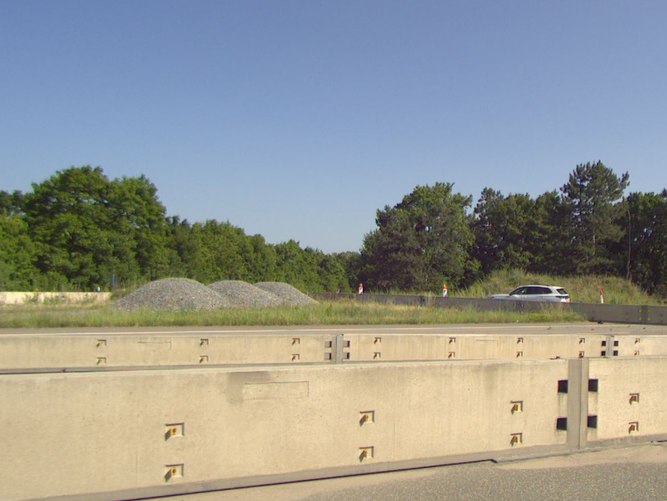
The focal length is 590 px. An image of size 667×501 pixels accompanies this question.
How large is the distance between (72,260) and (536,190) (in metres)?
43.6

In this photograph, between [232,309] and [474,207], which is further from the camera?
[474,207]

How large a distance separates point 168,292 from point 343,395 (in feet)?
65.3

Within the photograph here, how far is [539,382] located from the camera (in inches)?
212

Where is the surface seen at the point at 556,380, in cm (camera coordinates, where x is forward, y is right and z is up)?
(562, 219, -122)

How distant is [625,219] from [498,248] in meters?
11.8

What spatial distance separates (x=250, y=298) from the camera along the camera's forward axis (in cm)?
2472

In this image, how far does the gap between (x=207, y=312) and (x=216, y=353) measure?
1062cm

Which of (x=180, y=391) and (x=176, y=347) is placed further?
(x=176, y=347)

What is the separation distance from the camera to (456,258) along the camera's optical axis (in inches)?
2282

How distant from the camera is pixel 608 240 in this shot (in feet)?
175

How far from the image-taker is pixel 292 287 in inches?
1114

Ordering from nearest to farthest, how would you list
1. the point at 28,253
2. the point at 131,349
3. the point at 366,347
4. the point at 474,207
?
the point at 131,349 < the point at 366,347 < the point at 28,253 < the point at 474,207

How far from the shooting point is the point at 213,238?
75.8 meters

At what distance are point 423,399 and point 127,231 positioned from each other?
171 feet

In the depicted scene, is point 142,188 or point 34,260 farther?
point 142,188

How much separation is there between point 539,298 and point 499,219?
31.4 metres

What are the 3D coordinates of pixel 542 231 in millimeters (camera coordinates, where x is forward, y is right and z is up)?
(58204, 20936, 1828)

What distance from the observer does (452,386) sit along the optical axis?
509cm

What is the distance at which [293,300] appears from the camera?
2595 centimetres

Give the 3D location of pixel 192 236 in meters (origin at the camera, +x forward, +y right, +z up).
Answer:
(71.76, -16.42, 1.45)

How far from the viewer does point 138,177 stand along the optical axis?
5657 cm

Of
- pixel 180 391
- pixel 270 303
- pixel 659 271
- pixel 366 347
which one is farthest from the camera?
pixel 659 271
